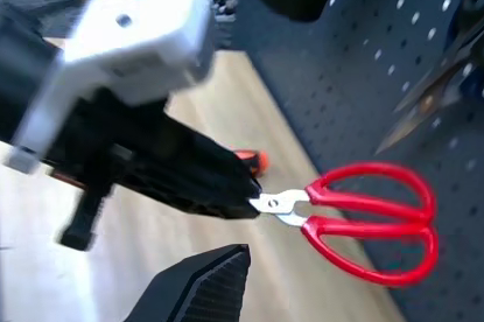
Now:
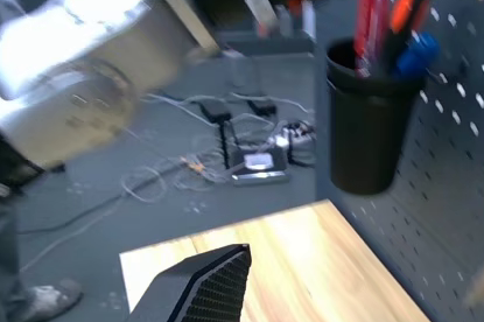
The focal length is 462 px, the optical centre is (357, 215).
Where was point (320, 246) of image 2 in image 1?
[224, 91]
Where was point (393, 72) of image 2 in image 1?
out of view
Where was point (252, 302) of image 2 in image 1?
hidden
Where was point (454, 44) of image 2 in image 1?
out of view
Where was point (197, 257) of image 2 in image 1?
on the gripper
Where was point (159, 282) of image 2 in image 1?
on the gripper
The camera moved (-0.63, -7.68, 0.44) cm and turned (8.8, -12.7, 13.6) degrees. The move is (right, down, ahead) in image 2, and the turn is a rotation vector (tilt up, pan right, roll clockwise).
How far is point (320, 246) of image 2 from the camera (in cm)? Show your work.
Match in image 1: (224, 91)
Lens distortion: small
Corrected for the turn = (224, 91) rotated by (-8.8, 12.7, -13.6) degrees = (316, 188)
Shift in y = 188 − 246 = -58 px
Pixels from centre = 188 − 215 = -27 px
Depth = (focal length × move down − pixels from centre × move ahead) / shift = (462 × (-7.68) − (-27) × 0.44) / (-58) = (-3548.16 − (-11.88)) / (-58) = -3536.28 / (-58) = 61.0 cm
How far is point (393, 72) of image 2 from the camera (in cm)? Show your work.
Match in image 1: out of view, so can't triangulate
Depth by eye ≈ 32.4 cm
